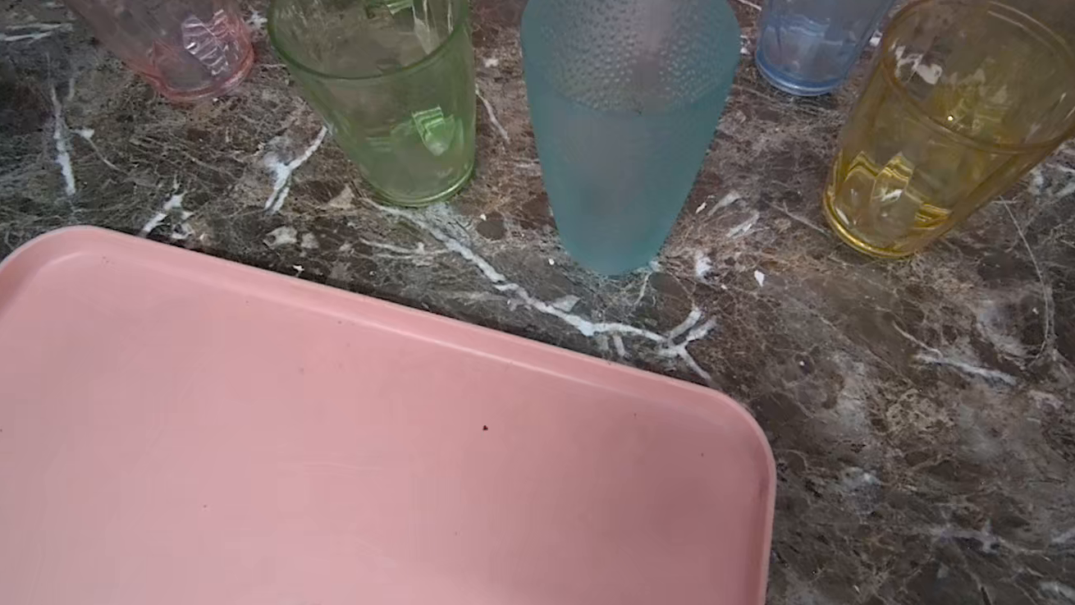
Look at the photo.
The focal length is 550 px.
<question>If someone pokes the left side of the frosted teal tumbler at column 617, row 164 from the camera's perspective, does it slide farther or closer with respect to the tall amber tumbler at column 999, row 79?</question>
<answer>closer</answer>
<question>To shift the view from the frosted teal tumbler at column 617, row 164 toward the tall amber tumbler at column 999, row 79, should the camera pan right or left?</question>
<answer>right</answer>
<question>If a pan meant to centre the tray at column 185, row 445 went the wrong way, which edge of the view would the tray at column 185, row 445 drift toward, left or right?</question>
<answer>left</answer>
